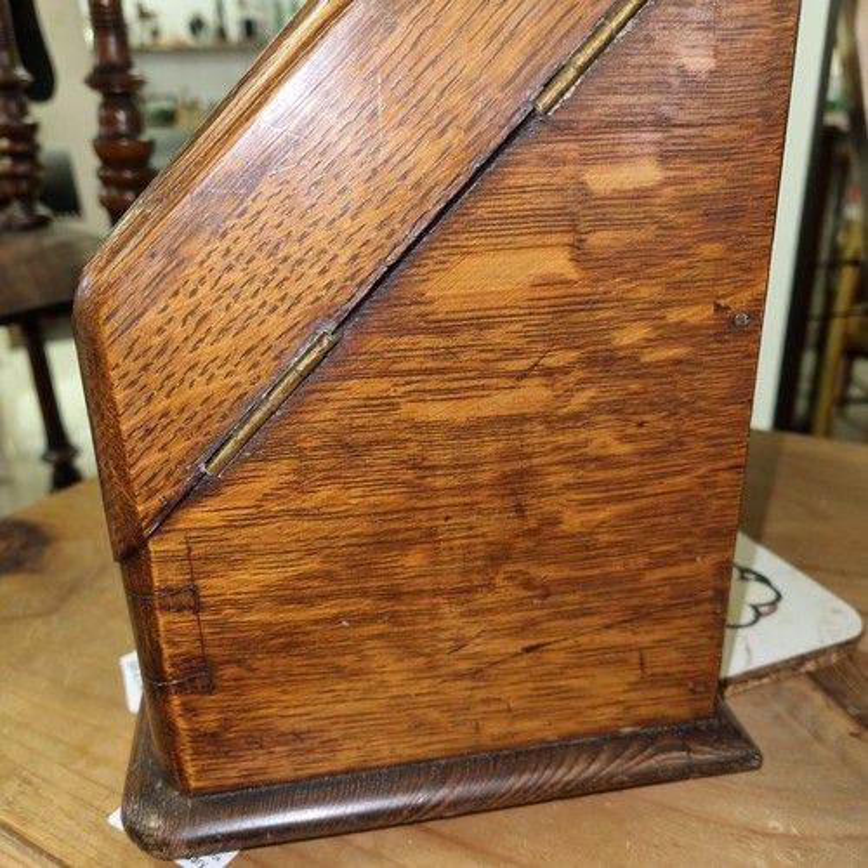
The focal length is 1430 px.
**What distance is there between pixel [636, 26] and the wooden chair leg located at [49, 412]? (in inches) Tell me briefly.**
The distance of pixel [636, 26] from the wooden chair leg located at [49, 412] is about 45.2 in.

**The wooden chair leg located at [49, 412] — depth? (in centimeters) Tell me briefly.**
The range from the camera to the wooden chair leg located at [49, 412] is 170.0 cm.

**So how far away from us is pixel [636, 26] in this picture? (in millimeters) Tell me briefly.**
Pixel [636, 26] is at a depth of 713 mm.

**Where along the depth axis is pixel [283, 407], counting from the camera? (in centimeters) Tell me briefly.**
Measured from the camera, pixel [283, 407] is 73.8 cm away.

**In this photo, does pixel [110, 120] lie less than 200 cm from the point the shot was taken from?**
yep

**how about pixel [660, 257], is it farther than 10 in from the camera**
yep

